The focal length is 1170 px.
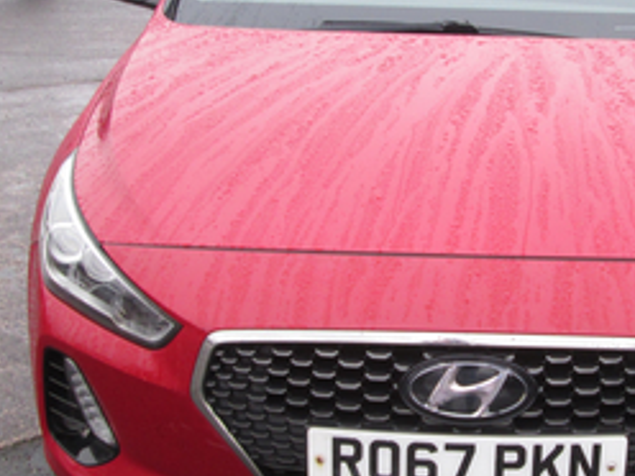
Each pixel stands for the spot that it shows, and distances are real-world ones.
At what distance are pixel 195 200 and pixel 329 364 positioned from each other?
471 mm

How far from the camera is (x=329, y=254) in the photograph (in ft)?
6.91

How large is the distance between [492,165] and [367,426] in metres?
0.63

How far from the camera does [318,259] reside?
2.10m

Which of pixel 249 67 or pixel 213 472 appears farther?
pixel 249 67

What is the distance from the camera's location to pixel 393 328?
6.50 feet

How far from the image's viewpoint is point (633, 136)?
2429 mm

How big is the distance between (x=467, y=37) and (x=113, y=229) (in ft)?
3.78

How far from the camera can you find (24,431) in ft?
10.4

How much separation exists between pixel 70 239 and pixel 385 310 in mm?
677

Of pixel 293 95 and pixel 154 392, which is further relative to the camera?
pixel 293 95

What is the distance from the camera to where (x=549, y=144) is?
2.41m

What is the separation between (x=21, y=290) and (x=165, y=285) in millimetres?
2109

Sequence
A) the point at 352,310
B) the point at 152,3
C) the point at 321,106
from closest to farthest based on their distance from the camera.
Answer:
the point at 352,310 < the point at 321,106 < the point at 152,3

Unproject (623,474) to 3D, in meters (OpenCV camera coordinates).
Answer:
(0.53, 0.41, 1.99)

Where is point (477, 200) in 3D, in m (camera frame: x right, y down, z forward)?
(0.31, -0.07, 2.22)

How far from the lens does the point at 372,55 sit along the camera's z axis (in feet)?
9.41

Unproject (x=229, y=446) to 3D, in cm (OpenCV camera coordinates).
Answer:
(-15, 37, 207)

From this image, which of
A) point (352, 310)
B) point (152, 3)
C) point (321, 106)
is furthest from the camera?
point (152, 3)

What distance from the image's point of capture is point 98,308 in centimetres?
219

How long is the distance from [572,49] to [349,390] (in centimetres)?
129

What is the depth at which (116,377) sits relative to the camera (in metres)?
2.15

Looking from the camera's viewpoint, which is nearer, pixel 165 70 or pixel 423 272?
pixel 423 272
